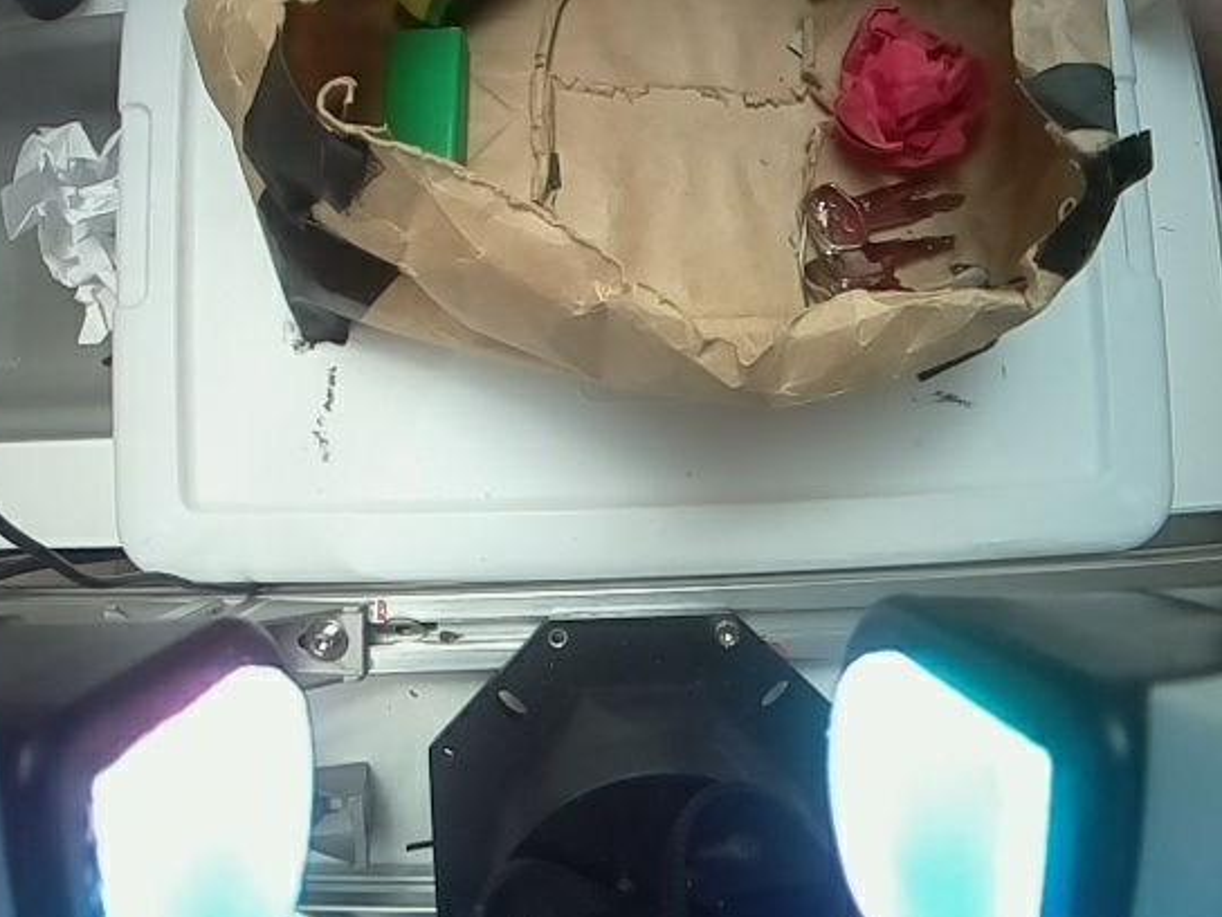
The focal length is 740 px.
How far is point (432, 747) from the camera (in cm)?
25.5
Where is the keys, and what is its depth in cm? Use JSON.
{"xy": [892, 246], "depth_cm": 27.1}
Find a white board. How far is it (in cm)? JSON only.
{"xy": [623, 473], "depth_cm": 27.5}
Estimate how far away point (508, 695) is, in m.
0.256
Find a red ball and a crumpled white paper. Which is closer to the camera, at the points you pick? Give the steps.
Red ball: pixel (908, 91), depth: about 23.7 cm
Crumpled white paper: pixel (64, 201), depth: about 31.2 cm
Compare the depths: 23.7 < 31.2
Answer: red ball
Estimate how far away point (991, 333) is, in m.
0.170
